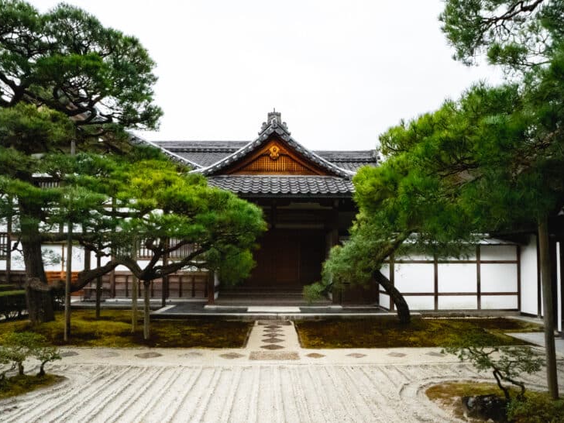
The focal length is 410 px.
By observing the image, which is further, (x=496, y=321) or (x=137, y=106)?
(x=496, y=321)

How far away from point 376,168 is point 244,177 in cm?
1030

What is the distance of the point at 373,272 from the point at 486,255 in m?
5.31

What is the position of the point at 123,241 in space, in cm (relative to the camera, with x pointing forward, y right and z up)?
(878, -342, -64)

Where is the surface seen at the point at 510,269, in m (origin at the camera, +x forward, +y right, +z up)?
(13.48, 7.45, -1.89)

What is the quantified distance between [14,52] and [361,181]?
7.98 meters

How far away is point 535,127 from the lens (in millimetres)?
3551

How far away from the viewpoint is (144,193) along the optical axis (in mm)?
7988

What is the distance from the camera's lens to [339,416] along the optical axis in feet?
16.8

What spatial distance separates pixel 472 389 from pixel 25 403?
6.25 m

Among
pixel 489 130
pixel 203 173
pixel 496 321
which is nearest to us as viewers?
pixel 489 130

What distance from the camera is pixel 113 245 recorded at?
29.2 feet

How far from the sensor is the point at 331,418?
5.04m

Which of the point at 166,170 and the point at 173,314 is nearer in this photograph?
the point at 166,170

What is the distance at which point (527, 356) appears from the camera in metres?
5.54

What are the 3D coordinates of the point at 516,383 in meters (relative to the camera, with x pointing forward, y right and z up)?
(5.05, 2.87, -2.11)

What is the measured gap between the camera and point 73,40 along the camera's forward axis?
28.2 ft

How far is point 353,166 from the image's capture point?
20143mm

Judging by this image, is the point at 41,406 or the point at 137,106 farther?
the point at 137,106

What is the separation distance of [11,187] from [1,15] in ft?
11.1

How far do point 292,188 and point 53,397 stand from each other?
9194mm

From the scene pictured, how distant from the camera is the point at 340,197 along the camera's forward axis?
13.2 m

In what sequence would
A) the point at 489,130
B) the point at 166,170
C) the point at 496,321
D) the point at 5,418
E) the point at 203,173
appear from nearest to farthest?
the point at 489,130, the point at 5,418, the point at 166,170, the point at 496,321, the point at 203,173
